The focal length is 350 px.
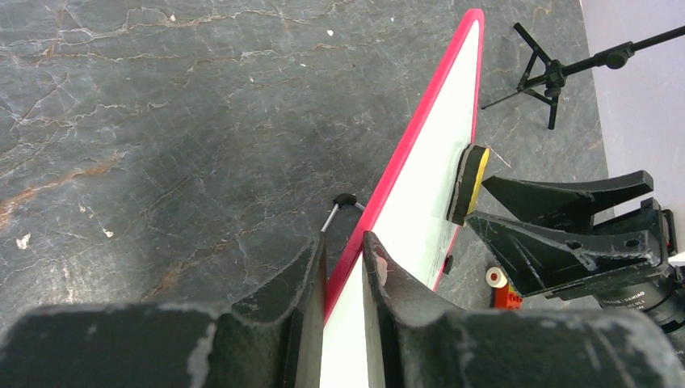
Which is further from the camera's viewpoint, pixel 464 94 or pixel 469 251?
pixel 469 251

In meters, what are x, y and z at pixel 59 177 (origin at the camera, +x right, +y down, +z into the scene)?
(-0.207, -0.013, 0.248)

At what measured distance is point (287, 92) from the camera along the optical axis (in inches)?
13.71

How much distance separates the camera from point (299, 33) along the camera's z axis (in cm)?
36.0

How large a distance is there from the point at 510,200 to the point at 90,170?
35.2cm

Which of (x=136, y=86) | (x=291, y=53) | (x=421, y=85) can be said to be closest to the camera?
(x=136, y=86)

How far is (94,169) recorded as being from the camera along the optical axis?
26.0 centimetres

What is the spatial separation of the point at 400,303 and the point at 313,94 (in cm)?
31.9

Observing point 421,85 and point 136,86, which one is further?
point 421,85

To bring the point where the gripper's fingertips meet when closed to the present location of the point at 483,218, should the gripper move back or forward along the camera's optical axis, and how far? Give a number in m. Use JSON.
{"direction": "forward", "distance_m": 0.134}

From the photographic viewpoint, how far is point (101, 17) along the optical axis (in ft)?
0.882

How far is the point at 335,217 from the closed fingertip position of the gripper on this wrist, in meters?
0.219

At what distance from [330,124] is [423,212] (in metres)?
0.176

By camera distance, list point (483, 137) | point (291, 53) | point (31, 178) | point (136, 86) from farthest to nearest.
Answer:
point (483, 137), point (291, 53), point (136, 86), point (31, 178)

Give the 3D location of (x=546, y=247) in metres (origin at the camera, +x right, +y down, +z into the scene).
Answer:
(0.149, 0.040, 0.260)

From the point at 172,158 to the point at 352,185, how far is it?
178 millimetres

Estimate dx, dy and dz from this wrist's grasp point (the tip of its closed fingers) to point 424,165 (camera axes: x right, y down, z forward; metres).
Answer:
(0.047, -0.036, 0.055)

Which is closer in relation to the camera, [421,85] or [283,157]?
[283,157]

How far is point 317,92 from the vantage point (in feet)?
1.202

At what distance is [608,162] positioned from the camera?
0.730 metres

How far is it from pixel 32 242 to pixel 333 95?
28.2cm

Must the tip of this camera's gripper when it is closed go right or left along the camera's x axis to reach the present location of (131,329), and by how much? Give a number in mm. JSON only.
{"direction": "left", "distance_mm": 18}

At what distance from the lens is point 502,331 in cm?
3.2

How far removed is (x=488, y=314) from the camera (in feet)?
0.110

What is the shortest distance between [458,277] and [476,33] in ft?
1.072

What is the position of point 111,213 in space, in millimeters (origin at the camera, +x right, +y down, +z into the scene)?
(-180, 14, 263)

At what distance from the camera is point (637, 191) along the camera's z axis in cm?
26.5
